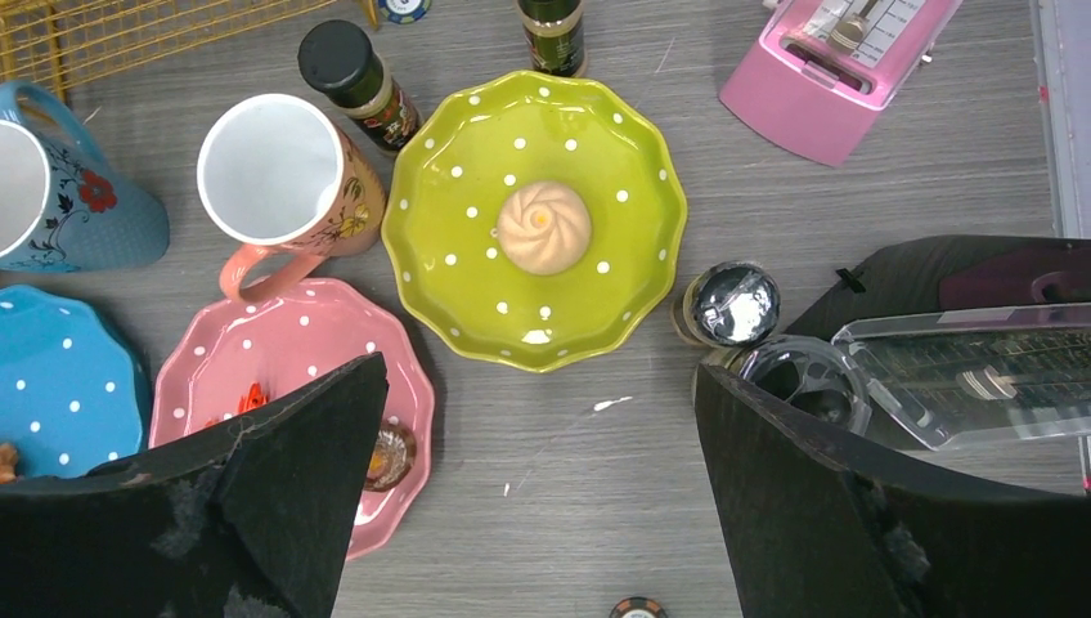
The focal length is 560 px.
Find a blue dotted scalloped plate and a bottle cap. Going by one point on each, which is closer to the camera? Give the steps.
Blue dotted scalloped plate: at (73, 379), depth ≈ 39.4 cm
Bottle cap: at (339, 61), depth ≈ 29.2 cm
Compare the depths: 29.2 < 39.4
Closer to the camera: bottle cap
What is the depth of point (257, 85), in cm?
41.1
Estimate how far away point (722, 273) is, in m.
0.262
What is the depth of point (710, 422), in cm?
13.6
